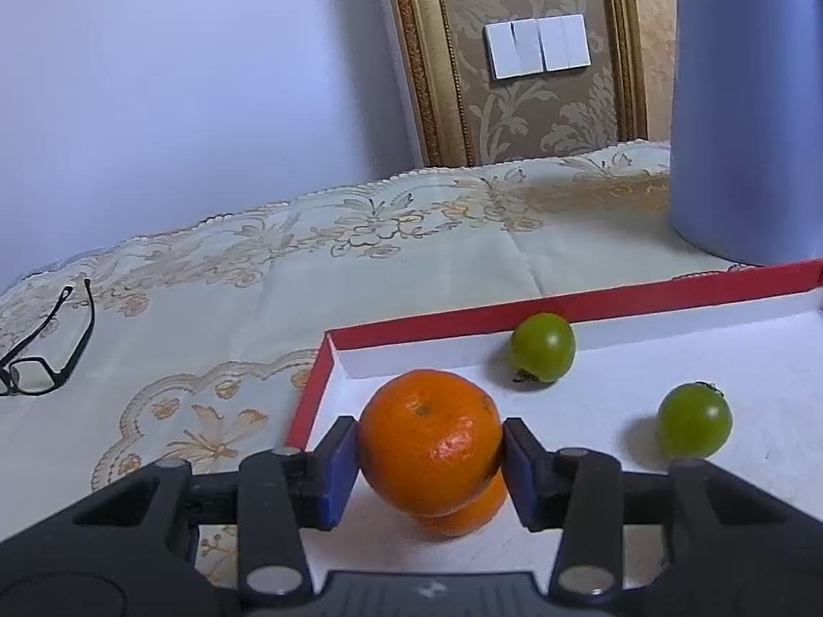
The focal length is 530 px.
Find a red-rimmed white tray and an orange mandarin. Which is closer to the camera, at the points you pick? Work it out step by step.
Red-rimmed white tray: pixel (660, 294), depth ≈ 27.4 cm
Orange mandarin: pixel (424, 433), depth ≈ 12.7 cm
Comparison: 12.7 < 27.4
Closer: orange mandarin
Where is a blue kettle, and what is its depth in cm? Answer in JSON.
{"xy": [761, 96], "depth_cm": 27.7}
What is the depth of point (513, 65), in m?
0.770
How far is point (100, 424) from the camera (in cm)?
30.6
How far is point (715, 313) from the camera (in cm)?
27.3
